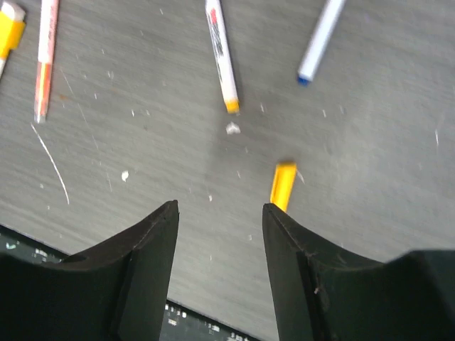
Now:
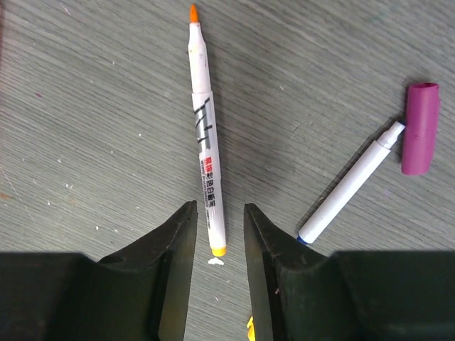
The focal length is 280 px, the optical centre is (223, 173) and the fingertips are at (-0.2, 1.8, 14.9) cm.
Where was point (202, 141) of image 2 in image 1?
out of view
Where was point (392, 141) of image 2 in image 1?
out of view
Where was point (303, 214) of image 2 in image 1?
[299, 59]
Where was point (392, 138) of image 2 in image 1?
out of view
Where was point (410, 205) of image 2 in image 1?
[392, 31]
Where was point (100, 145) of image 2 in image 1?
[133, 30]
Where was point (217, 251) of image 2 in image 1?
[231, 105]
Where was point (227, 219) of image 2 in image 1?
[236, 79]
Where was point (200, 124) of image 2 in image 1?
out of view
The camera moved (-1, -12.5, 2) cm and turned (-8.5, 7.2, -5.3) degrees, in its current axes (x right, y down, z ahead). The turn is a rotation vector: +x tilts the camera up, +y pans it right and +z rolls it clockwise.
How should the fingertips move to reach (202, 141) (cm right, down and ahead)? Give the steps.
Same point in image 1: out of view, so can't triangulate
Depth by eye: about 14.0 cm
Right of the camera = (x - centre x) * depth / focal length = (202 - 223) * 14.0 / 280 = -1.1 cm
Down from the camera = (y - centre y) * depth / focal length = (141 - 173) * 14.0 / 280 = -1.6 cm
Offset = (right, down, depth) - fingertips = (-1.1, -1.6, 14.0) - (-0.2, 1.8, 14.9) = (-0.9, -3.4, -0.9) cm
Is that point where the fingertips would close? no
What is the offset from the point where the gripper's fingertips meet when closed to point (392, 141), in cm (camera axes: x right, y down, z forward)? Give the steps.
Same point in image 1: out of view, so can't triangulate
Depth by eye: about 13.1 cm
Right of the camera = (x - centre x) * depth / focal length = (392 - 223) * 13.1 / 280 = 7.9 cm
Down from the camera = (y - centre y) * depth / focal length = (141 - 173) * 13.1 / 280 = -1.5 cm
Offset = (right, down, depth) - fingertips = (7.9, -1.5, 13.1) - (-0.2, 1.8, 14.9) = (8.1, -3.3, -1.8) cm
Is that point where the fingertips would close? no
